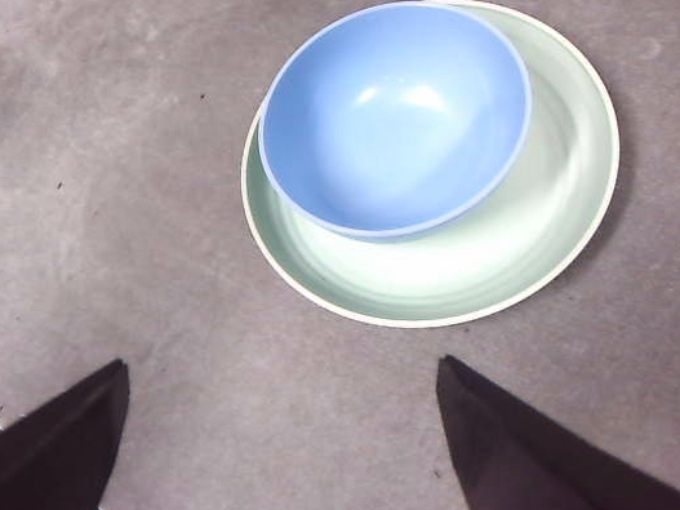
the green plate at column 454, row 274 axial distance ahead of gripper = 6.9 inches.
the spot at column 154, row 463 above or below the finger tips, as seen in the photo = Below.
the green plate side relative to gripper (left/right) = Right.
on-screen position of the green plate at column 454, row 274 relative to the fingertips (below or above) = Above.
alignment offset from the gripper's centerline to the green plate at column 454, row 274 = 3.6 inches to the right, then 2.3 inches down.
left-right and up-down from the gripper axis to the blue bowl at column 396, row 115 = 2.7 inches to the right, then 0.5 inches up.
